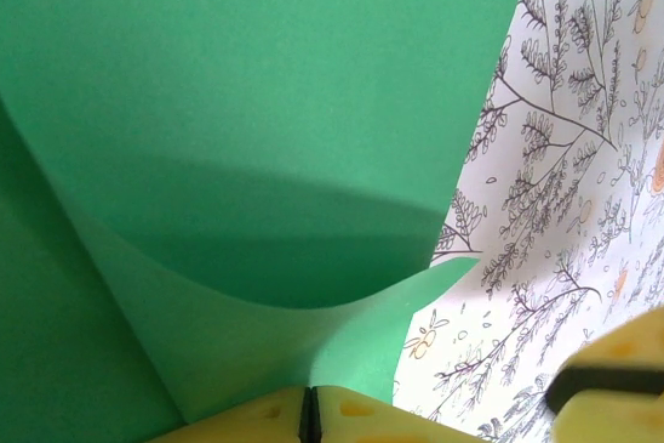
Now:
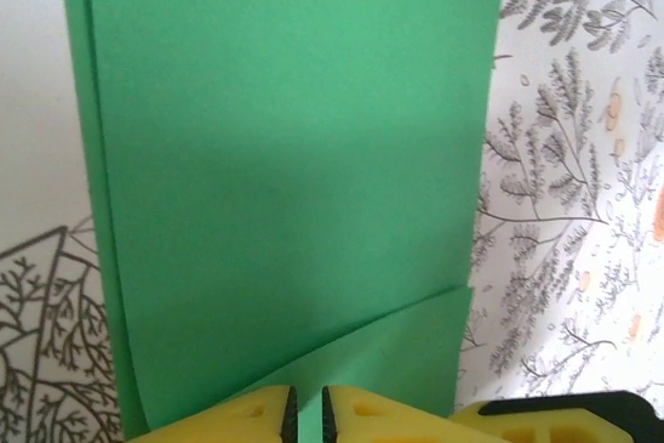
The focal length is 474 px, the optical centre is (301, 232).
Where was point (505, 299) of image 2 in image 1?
[508, 202]
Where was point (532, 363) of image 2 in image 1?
[524, 292]
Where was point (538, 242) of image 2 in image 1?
[549, 142]
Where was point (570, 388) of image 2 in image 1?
[554, 333]
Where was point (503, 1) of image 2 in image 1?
out of view
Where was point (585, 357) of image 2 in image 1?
[573, 301]
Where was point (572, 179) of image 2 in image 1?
[593, 77]
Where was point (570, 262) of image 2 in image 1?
[575, 182]
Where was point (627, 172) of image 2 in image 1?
[643, 95]
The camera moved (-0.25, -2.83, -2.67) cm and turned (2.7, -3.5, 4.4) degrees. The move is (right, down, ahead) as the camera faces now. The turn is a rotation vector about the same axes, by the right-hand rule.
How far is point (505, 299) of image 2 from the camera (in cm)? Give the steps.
In image 1: (508, 202)
Lens distortion: small
Corrected for the turn = (508, 202) rotated by (-2.7, 3.5, -4.4) degrees = (541, 206)
Shift in y = 206 - 299 = -93 px
Pixels from centre = 206 - 232 = -26 px
Depth = (focal length * move down - pixels from centre * move ahead) / shift = (474 * (-2.83) - (-26) * (-2.67)) / (-93) = (-1341.42 - 69.42) / (-93) = -1410.84 / (-93) = 15.2 cm
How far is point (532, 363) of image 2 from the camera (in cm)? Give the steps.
In image 1: (524, 292)
Lens distortion: small
Corrected for the turn = (524, 292) rotated by (-2.7, 3.5, -4.4) degrees = (567, 298)
Shift in y = 298 - 363 = -65 px
Pixels from centre = 298 - 232 = 66 px
Depth = (focal length * move down - pixels from centre * move ahead) / shift = (474 * (-2.83) - 66 * (-2.67)) / (-65) = (-1341.42 - (-176.22)) / (-65) = -1165.2 / (-65) = 17.9 cm
